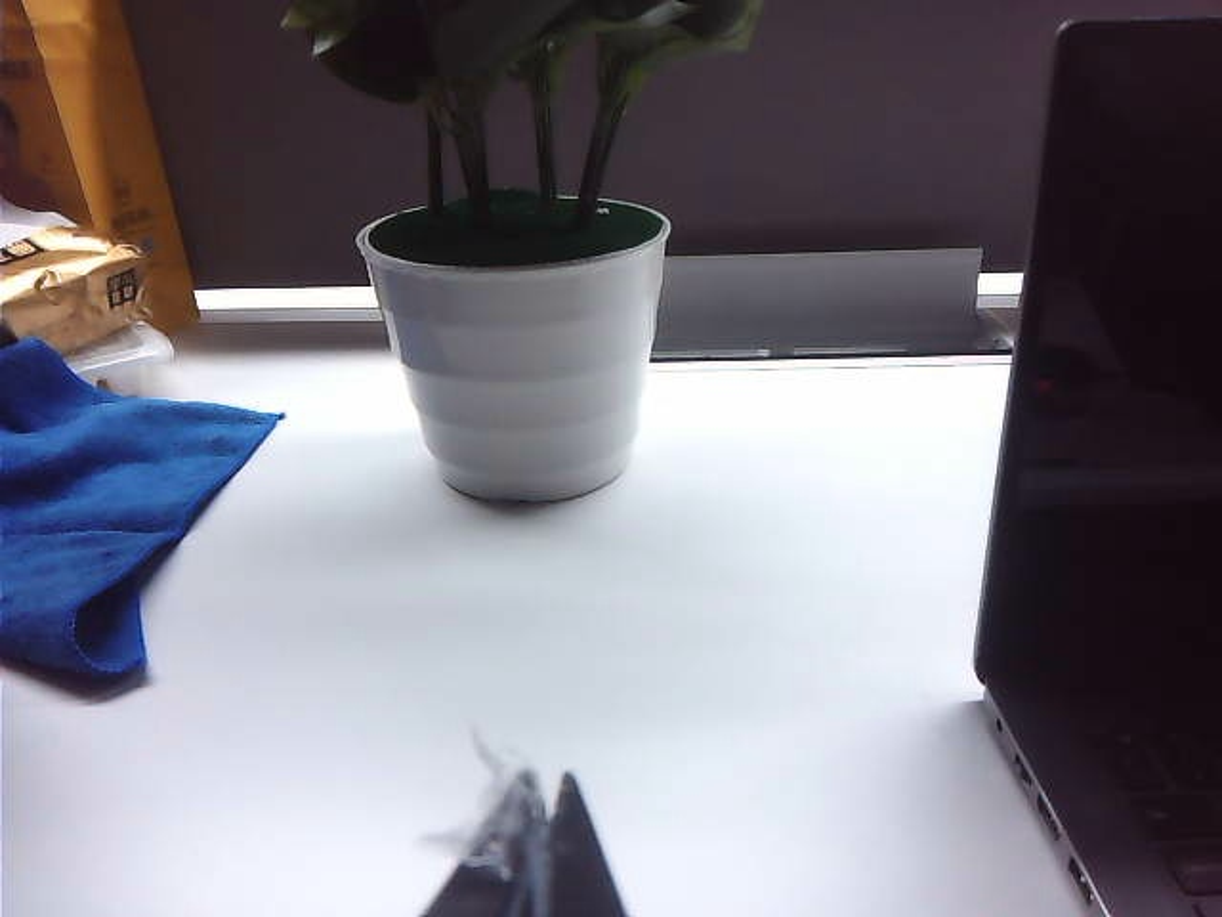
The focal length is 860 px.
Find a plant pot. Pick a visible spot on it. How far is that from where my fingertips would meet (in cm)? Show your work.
Where the fingertips would meet: pixel (542, 808), depth: about 9.5 cm
Plant pot: pixel (524, 358), depth: about 39.5 cm
Ahead = object depth - fingertip depth = 39.5 - 9.5 = 30.0 cm
Right of the fingertips: about -3.8 cm
Down from the fingertips: about -8.5 cm
Straight-line distance = sqrt(ahead^2 + right^2 + down^2) = sqrt(30.0^2 + (-3.8)^2 + (-8.5)^2) = 31.4 cm
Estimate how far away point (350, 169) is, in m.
0.690
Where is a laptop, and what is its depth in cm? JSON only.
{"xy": [1100, 600], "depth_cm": 29.0}
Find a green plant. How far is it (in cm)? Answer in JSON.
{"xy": [443, 56], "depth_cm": 35.7}
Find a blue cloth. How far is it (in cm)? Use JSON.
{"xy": [107, 476], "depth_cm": 47.9}
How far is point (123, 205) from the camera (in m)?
0.644
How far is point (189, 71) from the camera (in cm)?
65.4
